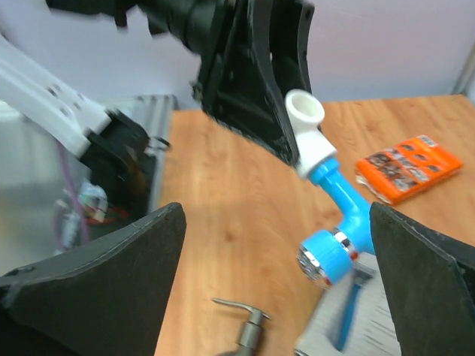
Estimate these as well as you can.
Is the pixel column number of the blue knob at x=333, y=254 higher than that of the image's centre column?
Yes
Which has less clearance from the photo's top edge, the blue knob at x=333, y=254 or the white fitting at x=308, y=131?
The white fitting
